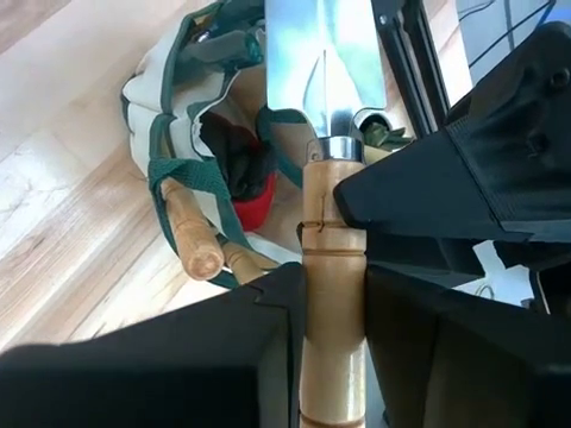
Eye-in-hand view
Query: Does the spot at x=22, y=43 appear deeper in the image than the silver blade near x=315, y=60?
Result: yes
Query: The wooden handle near x=332, y=279 is how far from the camera? No need to be exact.
Result: ~9 cm
Query: I'm wondering how far the silver blade near x=315, y=60 is from the spot at x=243, y=55. No need to be exact.
Result: ~6 cm
Query: How far back from the lens is the spot at x=132, y=278? No need to be exact.
Result: ~33 cm
Query: quick q: the spot at x=243, y=55 under 40 cm from the cam?
Result: yes
Query: For the spot at x=74, y=67 and the spot at x=317, y=382, whose distance to the camera is larger?
Result: the spot at x=74, y=67
Query: Which is nearest the camera out of the spot at x=277, y=89 and the spot at x=57, y=144?
Result: the spot at x=277, y=89
Query: Judging from the image, how far is the spot at x=317, y=382 from the spot at x=57, y=144? No need to be exact.
Result: ~26 cm
